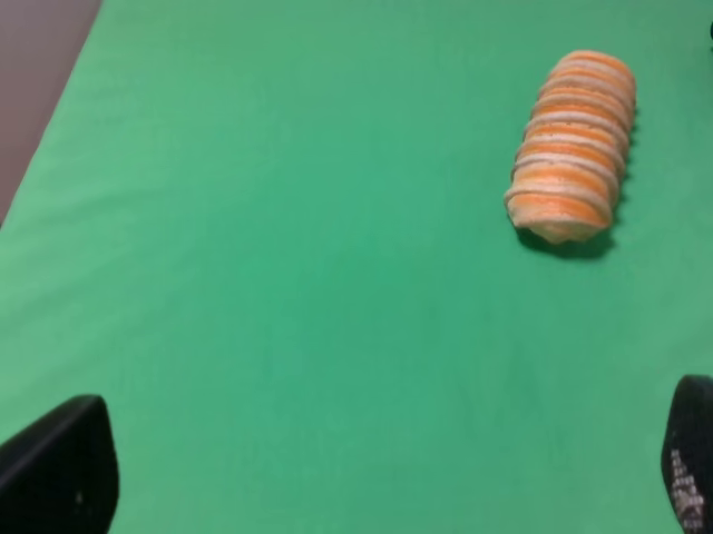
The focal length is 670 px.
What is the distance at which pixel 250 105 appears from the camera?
458 millimetres

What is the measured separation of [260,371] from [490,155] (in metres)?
0.207

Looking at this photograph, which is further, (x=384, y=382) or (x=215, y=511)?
(x=384, y=382)

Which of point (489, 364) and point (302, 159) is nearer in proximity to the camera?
point (489, 364)

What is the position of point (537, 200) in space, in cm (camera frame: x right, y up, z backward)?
(10.1, 4.1, -39.1)

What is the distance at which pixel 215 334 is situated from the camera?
1.235ft

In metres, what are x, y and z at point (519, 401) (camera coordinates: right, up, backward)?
(0.085, -0.070, -0.364)

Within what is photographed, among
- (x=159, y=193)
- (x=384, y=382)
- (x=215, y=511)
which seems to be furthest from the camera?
(x=159, y=193)

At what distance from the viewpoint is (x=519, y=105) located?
46.8 centimetres

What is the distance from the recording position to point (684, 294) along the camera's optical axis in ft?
1.309

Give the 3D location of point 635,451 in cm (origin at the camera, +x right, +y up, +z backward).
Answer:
(14.2, -9.3, -35.4)

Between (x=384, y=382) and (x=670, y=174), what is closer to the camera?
(x=384, y=382)

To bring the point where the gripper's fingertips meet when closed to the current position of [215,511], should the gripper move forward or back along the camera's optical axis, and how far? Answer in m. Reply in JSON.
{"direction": "forward", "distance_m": 0.207}

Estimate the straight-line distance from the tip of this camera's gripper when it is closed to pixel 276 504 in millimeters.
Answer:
231

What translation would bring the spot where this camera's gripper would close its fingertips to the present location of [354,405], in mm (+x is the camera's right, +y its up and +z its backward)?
(-7, -41, -236)

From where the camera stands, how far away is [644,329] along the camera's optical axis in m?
0.387

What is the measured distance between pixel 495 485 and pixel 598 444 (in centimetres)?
6.0

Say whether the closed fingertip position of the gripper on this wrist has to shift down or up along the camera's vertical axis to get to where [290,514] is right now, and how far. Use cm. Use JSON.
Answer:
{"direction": "down", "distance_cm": 8.9}

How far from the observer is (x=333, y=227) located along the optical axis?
1.357 feet

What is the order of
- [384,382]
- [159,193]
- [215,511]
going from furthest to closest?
[159,193] → [384,382] → [215,511]

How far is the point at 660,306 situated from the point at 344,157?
0.212 meters

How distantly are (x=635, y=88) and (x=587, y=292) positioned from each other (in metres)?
0.140

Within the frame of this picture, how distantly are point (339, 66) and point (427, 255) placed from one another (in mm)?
164

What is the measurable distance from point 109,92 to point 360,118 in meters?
0.168

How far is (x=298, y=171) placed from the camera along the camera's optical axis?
43.3 centimetres

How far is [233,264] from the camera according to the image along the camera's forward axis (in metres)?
0.398

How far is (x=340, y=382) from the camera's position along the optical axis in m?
0.366
